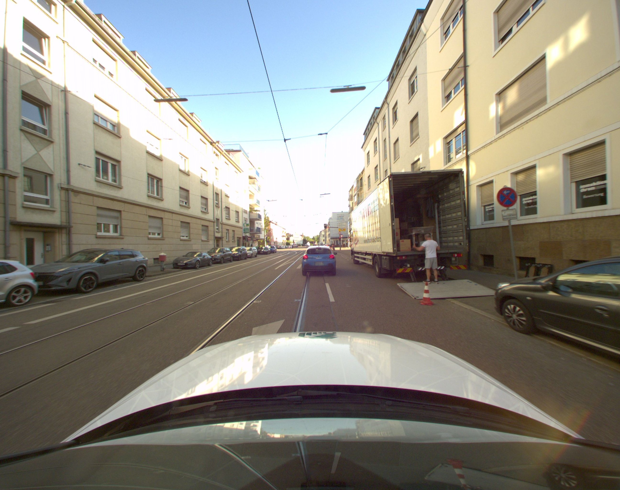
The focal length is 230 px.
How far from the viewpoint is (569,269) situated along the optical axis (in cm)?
335

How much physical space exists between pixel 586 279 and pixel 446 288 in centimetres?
446

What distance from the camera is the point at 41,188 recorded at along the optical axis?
11.8 m

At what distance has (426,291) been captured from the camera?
23.4ft

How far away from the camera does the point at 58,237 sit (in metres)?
11.4

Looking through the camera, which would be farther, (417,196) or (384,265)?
(417,196)

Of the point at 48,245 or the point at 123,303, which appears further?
the point at 48,245

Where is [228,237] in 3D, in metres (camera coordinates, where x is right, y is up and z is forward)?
(-12.67, 0.92, 34.21)

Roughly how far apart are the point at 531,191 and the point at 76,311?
14342 mm

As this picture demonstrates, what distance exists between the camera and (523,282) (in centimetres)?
396

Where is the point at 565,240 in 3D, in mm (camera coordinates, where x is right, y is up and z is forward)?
(7366, 106, 6814)

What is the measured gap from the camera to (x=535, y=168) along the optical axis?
25.4 ft

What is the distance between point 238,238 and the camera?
39.3 metres

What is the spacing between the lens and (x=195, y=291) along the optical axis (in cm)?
823

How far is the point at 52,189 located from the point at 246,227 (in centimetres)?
2970

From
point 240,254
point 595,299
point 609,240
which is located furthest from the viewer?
point 240,254

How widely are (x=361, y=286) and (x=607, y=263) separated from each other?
616cm

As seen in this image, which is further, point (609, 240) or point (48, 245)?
point (48, 245)

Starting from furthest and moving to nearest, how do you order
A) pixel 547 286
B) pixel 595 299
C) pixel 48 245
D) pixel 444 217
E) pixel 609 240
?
1. pixel 48 245
2. pixel 444 217
3. pixel 609 240
4. pixel 547 286
5. pixel 595 299

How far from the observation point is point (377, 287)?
835cm

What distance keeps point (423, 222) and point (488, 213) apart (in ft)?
9.53

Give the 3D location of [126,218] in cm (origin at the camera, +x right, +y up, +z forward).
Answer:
(-1258, 167, 1552)

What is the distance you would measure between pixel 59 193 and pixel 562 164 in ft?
67.6
